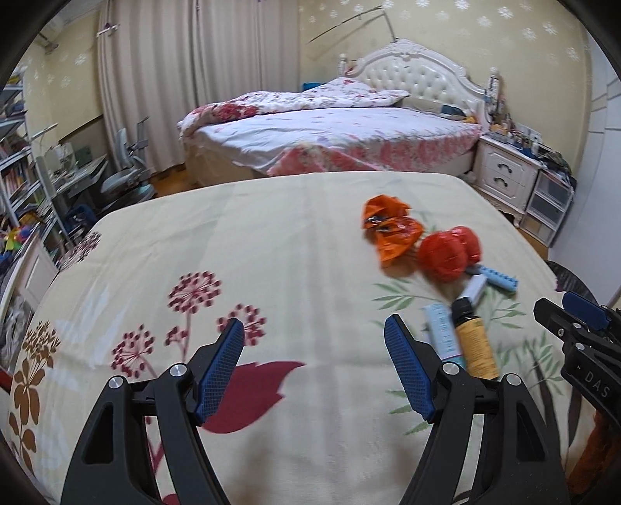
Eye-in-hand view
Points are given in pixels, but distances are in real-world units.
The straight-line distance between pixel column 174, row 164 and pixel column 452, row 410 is 301.8 centimetres.
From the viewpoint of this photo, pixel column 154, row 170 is 213.9 centimetres away.
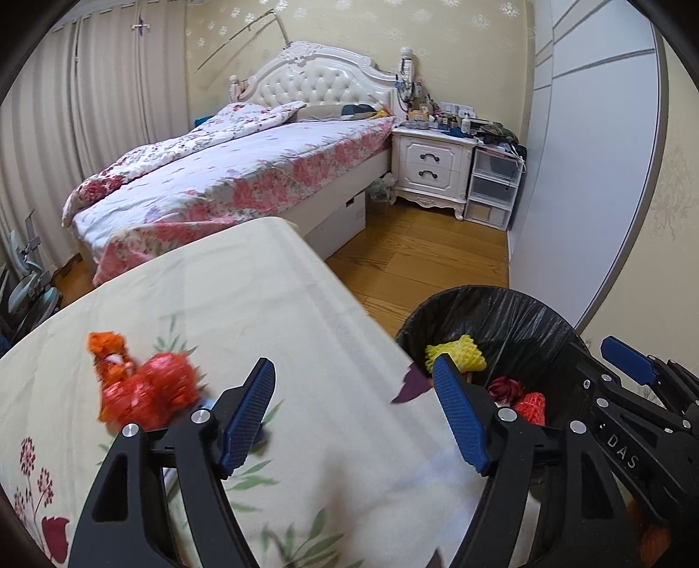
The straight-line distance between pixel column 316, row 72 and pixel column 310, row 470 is 248.7 centimetres.
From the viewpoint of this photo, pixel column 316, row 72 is 165.3 centimetres away.
